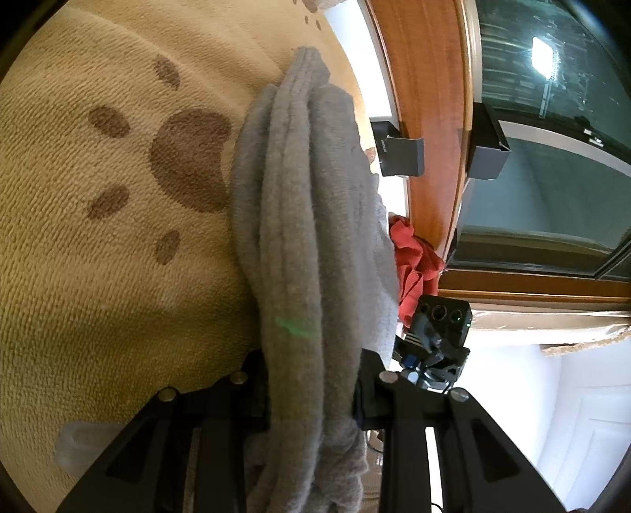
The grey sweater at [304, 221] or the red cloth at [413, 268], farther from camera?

Depth comparison of the grey sweater at [304, 221] and the red cloth at [413, 268]: the farther is the red cloth.

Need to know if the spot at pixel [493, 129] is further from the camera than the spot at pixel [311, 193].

yes

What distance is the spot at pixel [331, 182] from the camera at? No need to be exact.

In this image, the depth of the spot at pixel [331, 182] is roughly 0.09 m.

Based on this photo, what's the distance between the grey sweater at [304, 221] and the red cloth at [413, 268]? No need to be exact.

Straight-line distance, the grey sweater at [304, 221] to the red cloth at [413, 268]: 0.50 m.

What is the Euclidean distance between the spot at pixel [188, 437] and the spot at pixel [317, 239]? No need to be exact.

The spot at pixel [188, 437] and the spot at pixel [317, 239] are 0.09 m apart.

